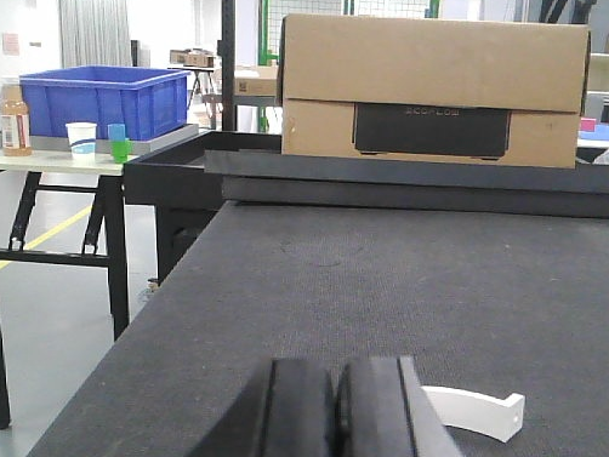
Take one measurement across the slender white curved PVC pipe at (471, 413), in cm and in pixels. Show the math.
Physical span ~ 2.6 cm
Edge pixels: (470, 430), (474, 392)
Span in the image = sqrt((474 - 470)**2 + (430 - 392)**2) = 38 px
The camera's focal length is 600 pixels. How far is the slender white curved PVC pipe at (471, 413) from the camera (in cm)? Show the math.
Depth = focal length * physical span / span in the image = 600 * 2.6 / 38 = 41.1 cm
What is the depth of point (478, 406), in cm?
39.8
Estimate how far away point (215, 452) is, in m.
0.08
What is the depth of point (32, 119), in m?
1.46
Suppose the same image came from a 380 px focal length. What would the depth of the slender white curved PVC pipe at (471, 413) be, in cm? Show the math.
Depth = focal length * physical span / span in the image = 380 * 2.6 / 38 = 26.0 cm
